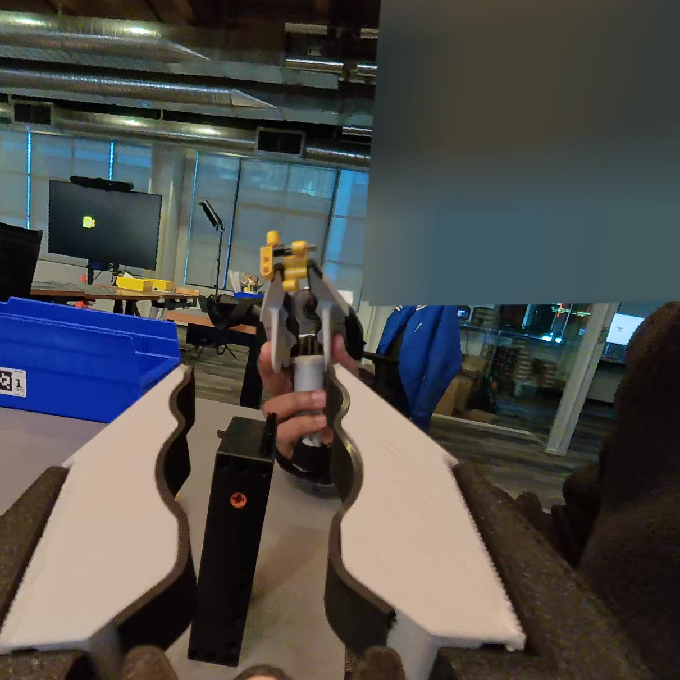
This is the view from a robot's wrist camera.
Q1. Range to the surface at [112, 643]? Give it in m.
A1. 0.05 m.

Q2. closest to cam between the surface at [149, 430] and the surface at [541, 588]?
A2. The surface at [541, 588].

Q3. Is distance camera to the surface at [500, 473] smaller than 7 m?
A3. Yes.

